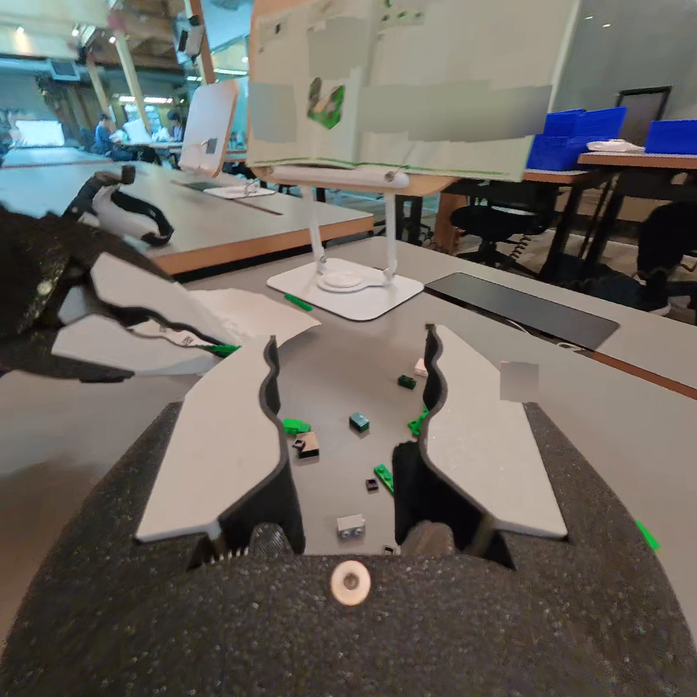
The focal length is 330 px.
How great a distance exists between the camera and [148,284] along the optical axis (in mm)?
209

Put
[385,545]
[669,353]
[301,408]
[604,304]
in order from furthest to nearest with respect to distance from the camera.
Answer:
1. [604,304]
2. [669,353]
3. [301,408]
4. [385,545]

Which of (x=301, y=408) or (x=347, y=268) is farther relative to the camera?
(x=347, y=268)

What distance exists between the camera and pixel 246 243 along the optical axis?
609 millimetres

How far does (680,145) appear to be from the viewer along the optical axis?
46.42 inches

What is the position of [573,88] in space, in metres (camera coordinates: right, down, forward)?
(2.015, -2.323, 2.928)

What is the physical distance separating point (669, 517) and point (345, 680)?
0.279 metres

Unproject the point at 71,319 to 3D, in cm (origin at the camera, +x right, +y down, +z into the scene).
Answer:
(-16.5, -1.7, 20.2)

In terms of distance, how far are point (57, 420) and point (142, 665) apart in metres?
0.349

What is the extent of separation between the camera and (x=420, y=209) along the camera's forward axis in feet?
7.924

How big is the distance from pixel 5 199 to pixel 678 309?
3.154m

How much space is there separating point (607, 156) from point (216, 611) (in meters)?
1.711

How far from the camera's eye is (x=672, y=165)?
43.07 inches

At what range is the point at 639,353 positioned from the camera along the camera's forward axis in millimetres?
363

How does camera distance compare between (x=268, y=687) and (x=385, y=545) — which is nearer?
(x=268, y=687)

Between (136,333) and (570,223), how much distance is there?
6.816 feet

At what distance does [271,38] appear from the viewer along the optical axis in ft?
1.458

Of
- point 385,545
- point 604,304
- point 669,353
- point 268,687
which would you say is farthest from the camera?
point 604,304

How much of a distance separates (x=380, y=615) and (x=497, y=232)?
236.2 cm

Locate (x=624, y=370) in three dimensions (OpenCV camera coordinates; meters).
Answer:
(0.294, 0.024, 0.340)

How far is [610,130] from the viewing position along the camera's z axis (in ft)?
4.742

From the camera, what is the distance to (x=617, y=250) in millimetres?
2895

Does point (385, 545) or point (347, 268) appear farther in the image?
point (347, 268)
